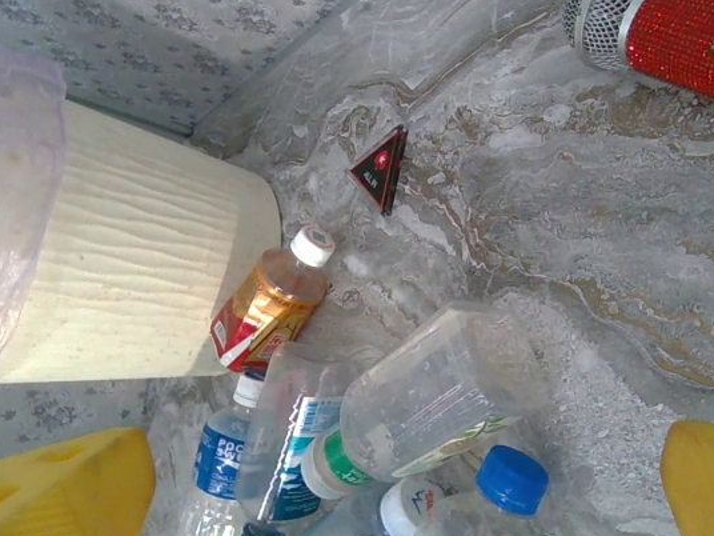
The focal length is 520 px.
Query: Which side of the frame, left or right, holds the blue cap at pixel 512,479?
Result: Right
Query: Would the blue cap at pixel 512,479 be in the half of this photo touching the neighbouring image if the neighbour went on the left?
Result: No
